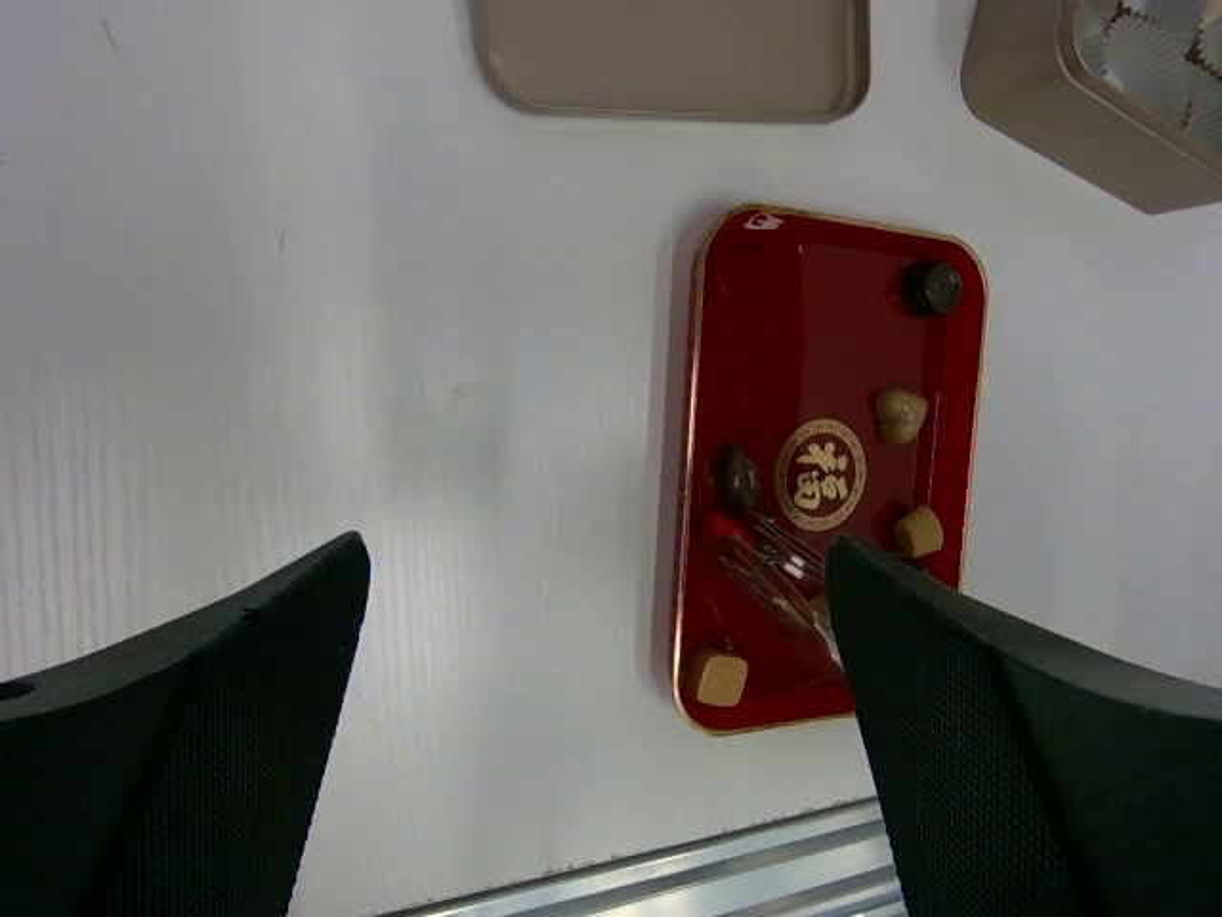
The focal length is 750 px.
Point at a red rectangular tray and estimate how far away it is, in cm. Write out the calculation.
Location: (841, 258)
Opposite edges: (801, 723), (847, 220)
Apparent size = √((847 - 801)² + (723 - 220)²) = 505 px
True size ≈ 24.0 cm
Distance from the camera = focal length × true size / apparent size = 750 × 24.0 / 505 = 35.6 cm
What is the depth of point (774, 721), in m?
0.357
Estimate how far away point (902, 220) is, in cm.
37.8
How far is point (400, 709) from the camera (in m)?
0.305
